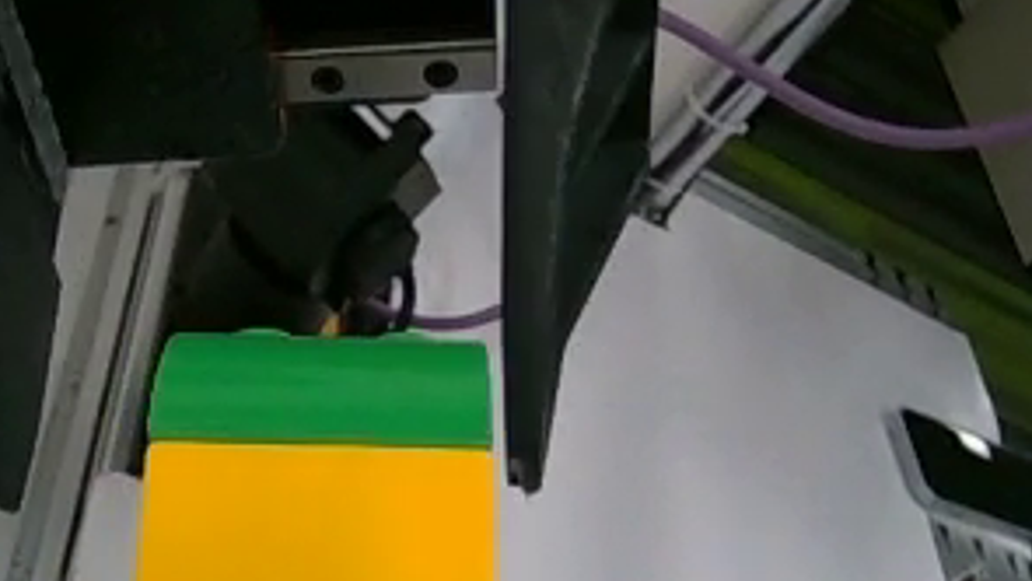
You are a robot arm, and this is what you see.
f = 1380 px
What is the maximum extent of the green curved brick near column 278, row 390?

Roughly 3.2 centimetres

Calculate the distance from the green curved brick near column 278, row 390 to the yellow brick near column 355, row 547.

Roughly 1.8 centimetres

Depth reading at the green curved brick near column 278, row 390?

Roughly 13.0 centimetres

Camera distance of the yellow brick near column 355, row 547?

Roughly 12.2 centimetres

